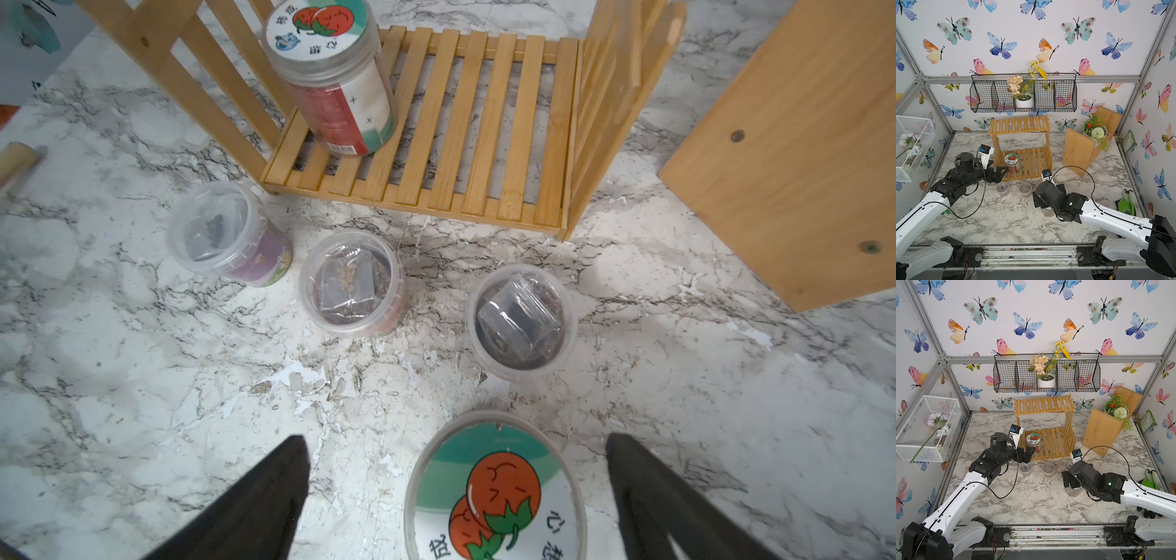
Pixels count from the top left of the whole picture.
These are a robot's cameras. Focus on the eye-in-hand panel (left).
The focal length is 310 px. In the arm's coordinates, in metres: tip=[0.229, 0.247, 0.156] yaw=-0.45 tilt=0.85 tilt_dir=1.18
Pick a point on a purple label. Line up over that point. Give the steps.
Purple label: pixel (265, 256)
Spot straight below the gripper: (461, 441)
Gap right in the picture: about -0.162 m
Gap up in the picture: about 0.121 m
Picture right, in the arm's axes = (cos(yaw), sin(yaw)) = (cos(-0.45), sin(-0.45)) = (0.900, -0.435)
Picture up, in the arm's axes = (-sin(yaw), cos(yaw)) = (0.435, 0.900)
Move = gap right * picture right + gap up * picture up = -0.162 * (0.900, -0.435) + 0.121 * (0.435, 0.900) = (-0.093, 0.179) m
Goal = tip + move = (0.229, 0.247) + (-0.093, 0.179) = (0.136, 0.426) m
Distance to move = sqrt((-0.093)^2 + 0.179^2) = 0.202 m
Already lined up (within 0.02 m)? 0.202 >= 0.02, so no
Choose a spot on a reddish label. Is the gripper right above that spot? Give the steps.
Reddish label: pixel (334, 118)
Spot straight below the gripper: (461, 441)
Gap right in the picture: about -0.104 m
Gap up in the picture: about 0.220 m
Picture right, in the arm's axes = (cos(yaw), sin(yaw)) = (cos(-0.45), sin(-0.45)) = (0.900, -0.435)
Picture up, in the arm's axes = (-sin(yaw), cos(yaw)) = (0.435, 0.900)
Move = gap right * picture right + gap up * picture up = -0.104 * (0.900, -0.435) + 0.220 * (0.435, 0.900) = (0.002, 0.243) m
Goal = tip + move = (0.229, 0.247) + (0.002, 0.243) = (0.231, 0.490) m
Distance to move = sqrt(0.002^2 + 0.243^2) = 0.243 m
Lined up (within 0.02 m)? 0.243 >= 0.02, so no
